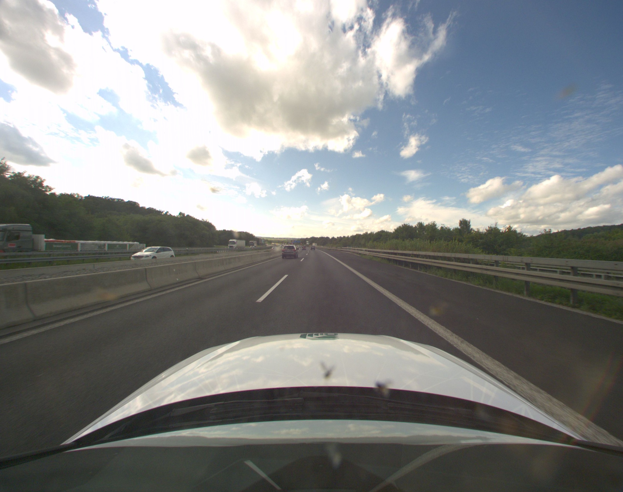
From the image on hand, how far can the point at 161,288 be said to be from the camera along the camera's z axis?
892 cm

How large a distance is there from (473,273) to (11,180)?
58.2 m

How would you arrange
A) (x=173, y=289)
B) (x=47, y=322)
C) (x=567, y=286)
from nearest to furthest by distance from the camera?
1. (x=47, y=322)
2. (x=567, y=286)
3. (x=173, y=289)

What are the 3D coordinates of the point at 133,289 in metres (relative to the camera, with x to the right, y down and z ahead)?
(-6.21, 1.49, 7.93)

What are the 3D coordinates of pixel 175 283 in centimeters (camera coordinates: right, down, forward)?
(-611, 167, 1012)

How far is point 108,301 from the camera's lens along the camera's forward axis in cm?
684

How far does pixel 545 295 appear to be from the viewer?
269 inches

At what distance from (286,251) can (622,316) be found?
2493cm

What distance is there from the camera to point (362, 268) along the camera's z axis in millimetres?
15200

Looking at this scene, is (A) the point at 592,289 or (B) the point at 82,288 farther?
(B) the point at 82,288

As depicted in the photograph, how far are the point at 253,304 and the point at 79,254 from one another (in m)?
27.8

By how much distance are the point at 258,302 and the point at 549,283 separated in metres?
8.03

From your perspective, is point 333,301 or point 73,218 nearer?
point 333,301

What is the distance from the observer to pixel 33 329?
4497 mm

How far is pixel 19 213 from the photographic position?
31.3 metres

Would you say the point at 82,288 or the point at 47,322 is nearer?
the point at 47,322

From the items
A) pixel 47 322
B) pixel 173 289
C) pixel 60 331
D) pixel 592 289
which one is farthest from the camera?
pixel 173 289

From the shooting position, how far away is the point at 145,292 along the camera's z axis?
833cm

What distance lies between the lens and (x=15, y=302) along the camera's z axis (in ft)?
16.1

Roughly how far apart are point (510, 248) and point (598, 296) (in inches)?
1221

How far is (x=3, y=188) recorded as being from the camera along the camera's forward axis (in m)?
29.7

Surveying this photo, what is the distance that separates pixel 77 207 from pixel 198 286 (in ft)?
159

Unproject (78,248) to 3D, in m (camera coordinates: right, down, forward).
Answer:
(-26.06, 0.40, 25.60)
